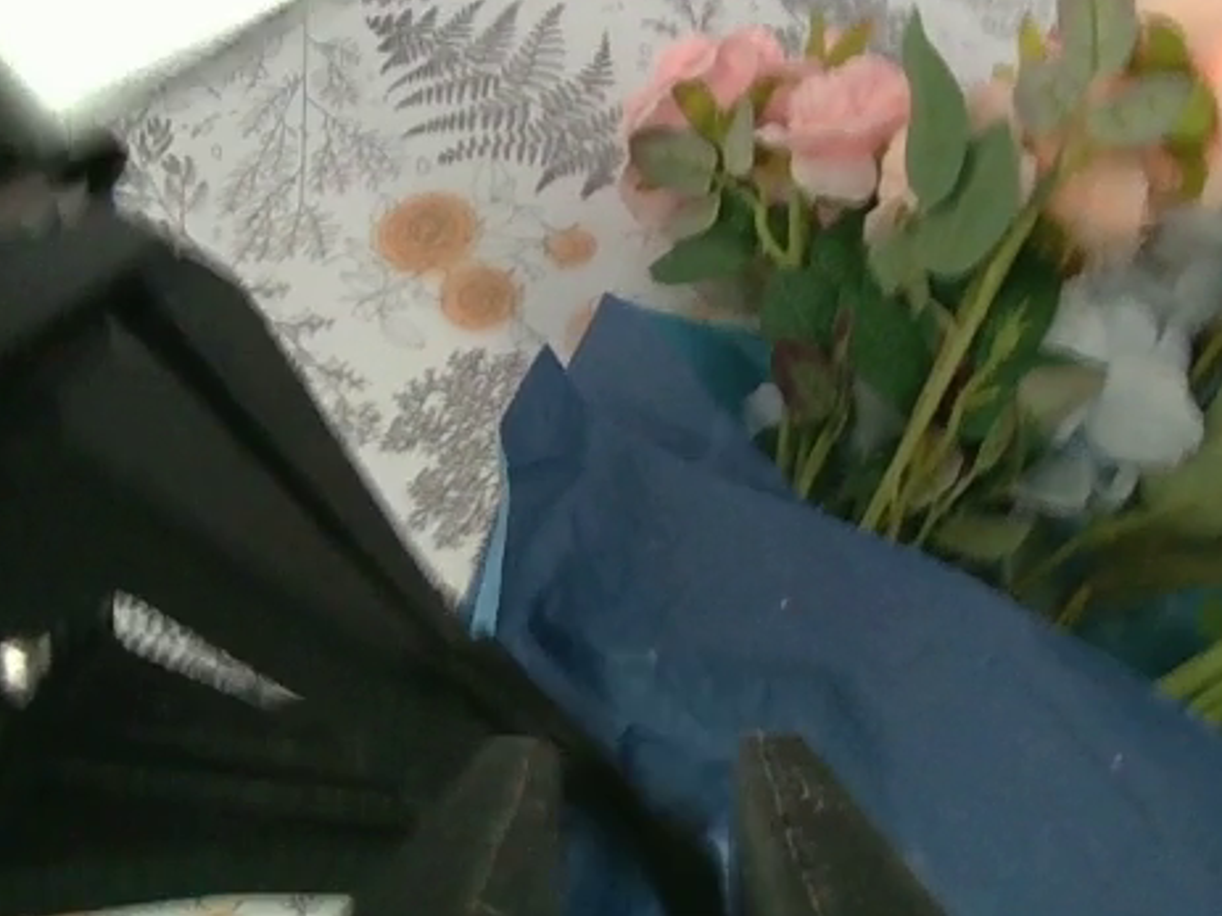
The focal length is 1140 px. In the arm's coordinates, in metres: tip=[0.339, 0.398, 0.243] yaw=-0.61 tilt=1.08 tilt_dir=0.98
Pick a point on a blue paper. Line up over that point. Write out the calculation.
Blue paper: at (1165, 877)
Where the gripper would land: below the image
Gap right in the image: about 0.089 m
Gap up in the image: about 0.026 m
Image right, in the arm's axes = (cos(yaw), sin(yaw)) = (cos(-0.61), sin(-0.61)) = (0.820, -0.573)
Image up, in the arm's axes = (-sin(yaw), cos(yaw)) = (0.573, 0.820)
Move = gap right * image right + gap up * image up = 0.089 * (0.820, -0.573) + 0.026 * (0.573, 0.820) = (0.088, -0.030) m
Goal = tip + move = (0.339, 0.398) + (0.088, -0.030) = (0.427, 0.368) m
Length of the move = sqrt(0.088^2 + (-0.030)^2) = 0.093 m
Lined up already (within 0.02 m)? 0.093 >= 0.02, so no
